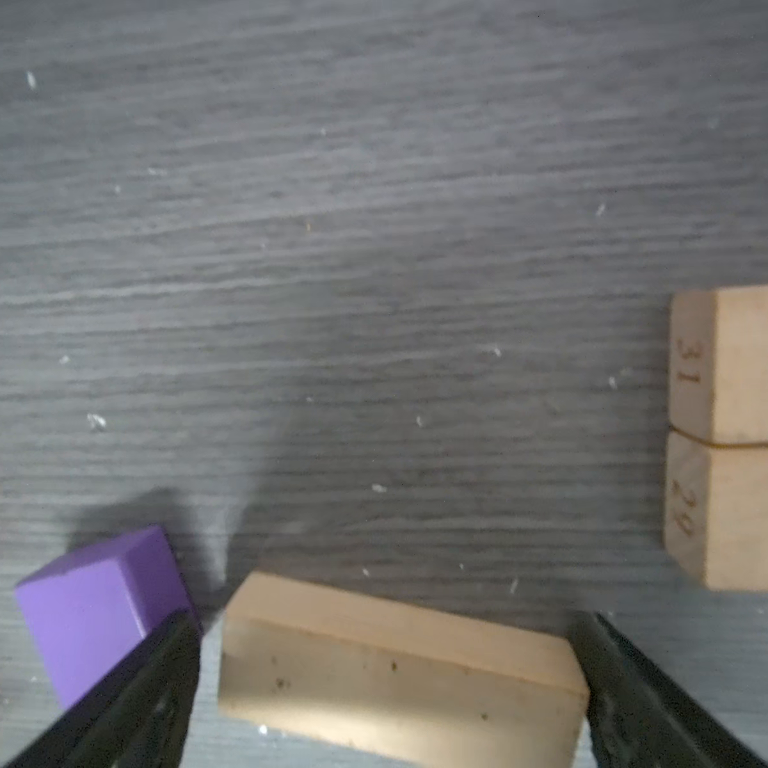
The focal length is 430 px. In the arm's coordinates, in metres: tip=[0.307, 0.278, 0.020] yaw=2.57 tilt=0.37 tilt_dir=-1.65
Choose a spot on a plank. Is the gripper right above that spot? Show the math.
Plank: at (397, 685)
Going straight down, the gripper lands at: (384, 631)
Gap right in the picture: about 0.005 m
Gap up in the picture: about -0.005 m
Picture right, in the arm's axes = (cos(yaw), sin(yaw)) = (cos(2.57), sin(2.57)) = (-0.841, 0.541)
Picture up, in the arm's axes = (-sin(yaw), cos(yaw)) = (-0.541, -0.841)
Move = gap right * picture right + gap up * picture up = 0.005 * (-0.841, 0.541) + (-0.005) * (-0.541, -0.841) = (-0.001, 0.007) m
Target = tip + move = (0.307, 0.278) + (-0.001, 0.007) = (0.306, 0.285) m
Length of the move = sqrt((-0.001)^2 + 0.007^2) = 0.007 m
Lined up (within 0.02 m)? 0.007 < 0.02, so yes
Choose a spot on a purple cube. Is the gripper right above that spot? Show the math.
Purple cube: at (104, 605)
Going straight down, the gripper lands at: (384, 631)
Gap right in the picture: about -0.060 m
Gap up in the picture: about 0.006 m
Picture right, in the arm's axes = (cos(yaw), sin(yaw)) = (cos(2.57), sin(2.57)) = (-0.841, 0.541)
Picture up, in the arm's axes = (-sin(yaw), cos(yaw)) = (-0.541, -0.841)
Move = gap right * picture right + gap up * picture up = -0.060 * (-0.841, 0.541) + 0.006 * (-0.541, -0.841) = (0.047, -0.038) m
Target = tip + move = (0.307, 0.278) + (0.047, -0.038) = (0.354, 0.240) m
Length of the move = sqrt(0.047^2 + (-0.038)^2) = 0.060 m
Lined up (within 0.02 m)? 0.060 >= 0.02, so no
